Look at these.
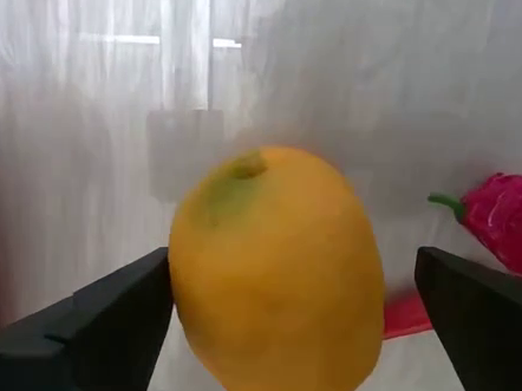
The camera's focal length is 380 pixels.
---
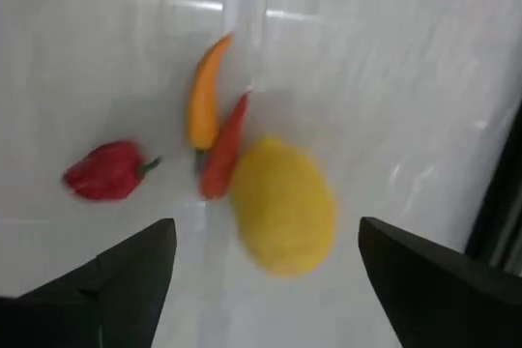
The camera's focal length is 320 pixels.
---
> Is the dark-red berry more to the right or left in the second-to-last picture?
Right
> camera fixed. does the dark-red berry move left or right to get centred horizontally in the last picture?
Right
